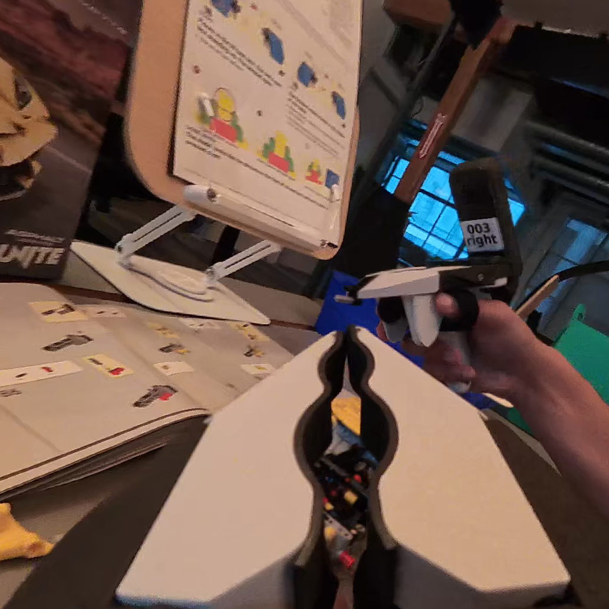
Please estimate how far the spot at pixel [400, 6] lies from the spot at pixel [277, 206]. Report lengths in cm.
roughly 516.4 centimeters
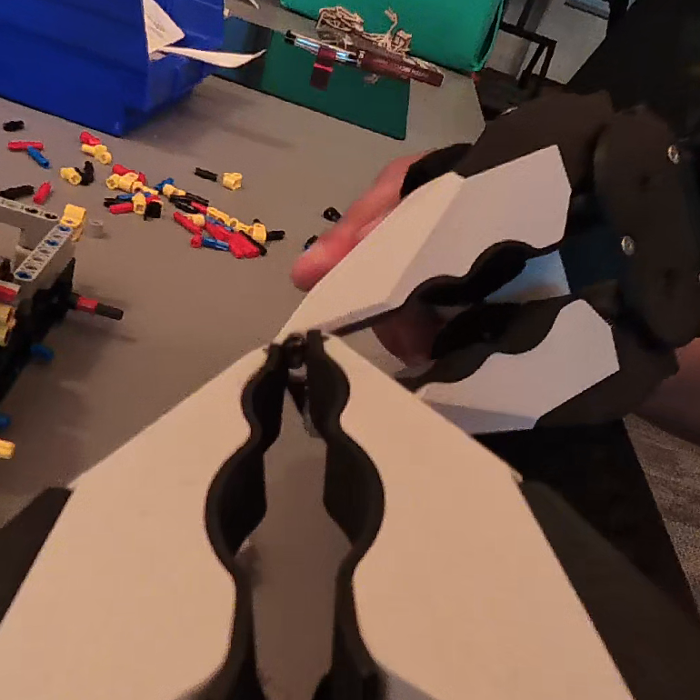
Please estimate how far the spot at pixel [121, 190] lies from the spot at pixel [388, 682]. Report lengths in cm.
roughly 44.2 centimeters
